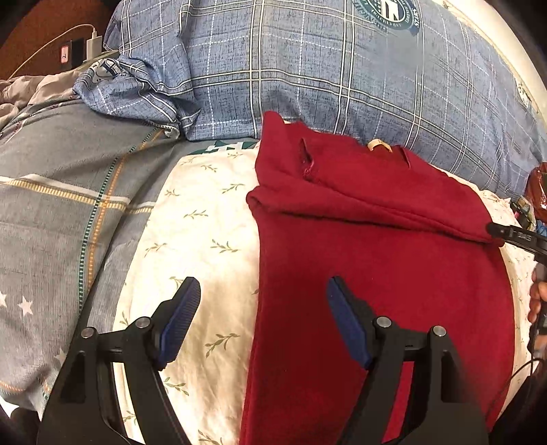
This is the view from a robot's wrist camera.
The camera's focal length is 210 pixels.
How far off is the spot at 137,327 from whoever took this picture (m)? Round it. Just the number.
0.07
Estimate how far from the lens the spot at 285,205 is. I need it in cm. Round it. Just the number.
17
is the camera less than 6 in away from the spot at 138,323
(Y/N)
Y
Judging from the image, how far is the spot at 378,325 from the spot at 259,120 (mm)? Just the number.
329
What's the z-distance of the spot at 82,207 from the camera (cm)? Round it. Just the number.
15
